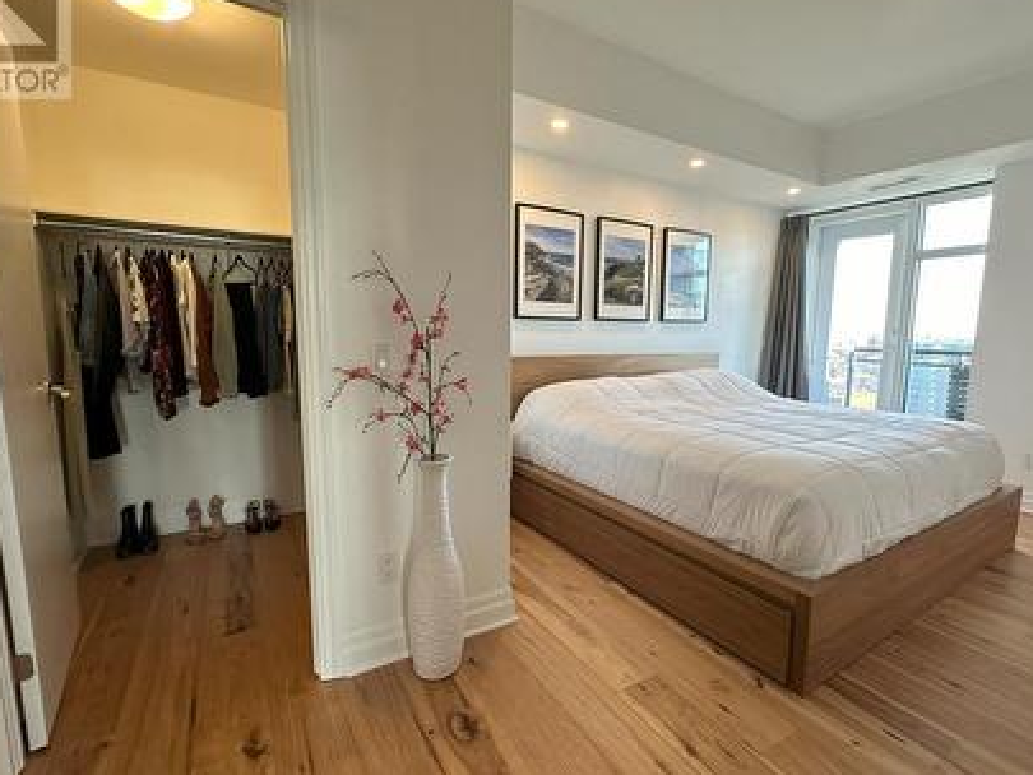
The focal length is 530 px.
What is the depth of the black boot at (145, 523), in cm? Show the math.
Opposite edges: (147, 500), (147, 553)
Physical size ≈ 26.9 cm
Size in the image = 553 - 500 = 53 px
Distance from the camera = focal length * physical size / size in the image = 530 * 26.9 / 53 = 269.0 cm
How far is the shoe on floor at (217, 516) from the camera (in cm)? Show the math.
Opposite edges: (216, 494), (218, 538)
Physical size ≈ 25.0 cm
Size in the image = sqrt((218 - 216)^2 + (538 - 494)^2) = 44 px
Distance from the camera = focal length * physical size / size in the image = 530 * 25.0 / 44 = 301.1 cm
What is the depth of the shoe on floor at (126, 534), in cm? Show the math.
Opposite edges: (128, 504), (128, 556)
Physical size ≈ 26.4 cm
Size in the image = 556 - 504 = 52 px
Distance from the camera = focal length * physical size / size in the image = 530 * 26.4 / 52 = 269.1 cm
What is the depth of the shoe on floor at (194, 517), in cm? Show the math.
Opposite edges: (194, 497), (197, 543)
Physical size ≈ 24.9 cm
Size in the image = sqrt((197 - 194)^2 + (543 - 497)^2) = 46 px
Distance from the camera = focal length * physical size / size in the image = 530 * 24.9 / 46 = 286.9 cm
